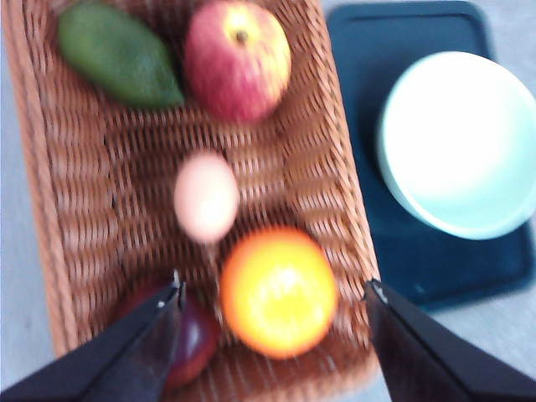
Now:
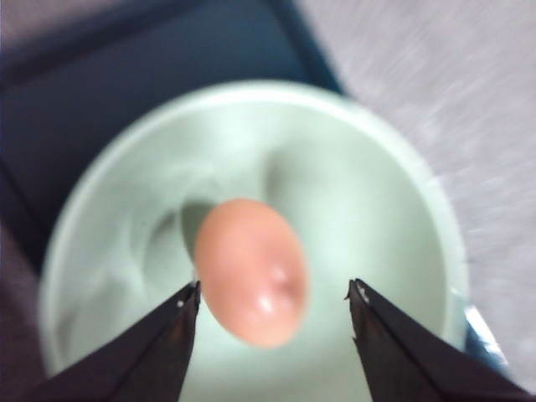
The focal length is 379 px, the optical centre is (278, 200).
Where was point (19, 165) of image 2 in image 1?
[349, 61]
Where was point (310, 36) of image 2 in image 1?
[497, 53]
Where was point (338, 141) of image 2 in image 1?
[512, 99]
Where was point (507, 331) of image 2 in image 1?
out of view
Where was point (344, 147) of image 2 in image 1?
[513, 103]
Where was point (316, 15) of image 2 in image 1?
[501, 44]
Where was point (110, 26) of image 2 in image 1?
[407, 13]
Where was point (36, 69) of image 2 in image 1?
[370, 21]
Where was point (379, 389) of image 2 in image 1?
on the gripper
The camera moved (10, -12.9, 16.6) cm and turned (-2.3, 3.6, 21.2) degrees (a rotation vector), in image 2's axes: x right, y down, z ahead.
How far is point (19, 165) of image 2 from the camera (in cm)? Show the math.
In image 1: (349, 61)
Lens distortion: small
With the camera's turn undone = (349, 61) rotated by (2.3, -3.6, -21.2) degrees = (268, 32)
Disparity in x = 268 - 19 = 249 px
Pixels from centre = 268 - 278 = -10 px
Depth = (focal length · move right - pixels from centre · move ahead) / disparity = (379 · 10 - (-10) · 16.6) / 249 = (3790 - (-166)) / 249 = 3956 / 249 = 15.9 cm
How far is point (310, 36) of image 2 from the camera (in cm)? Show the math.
In image 1: (497, 53)
Lens distortion: small
With the camera's turn undone = (497, 53) rotated by (2.3, -3.6, -21.2) degrees = (402, -25)
Disparity in x = 402 - 310 = 92 px
Pixels from centre = 402 - 278 = 124 px
Depth = (focal length · move right - pixels from centre · move ahead) / disparity = (379 · 10 - 124 · 16.6) / 92 = (3790 - 2058.4) / 92 = 1731.6 / 92 = 18.8 cm
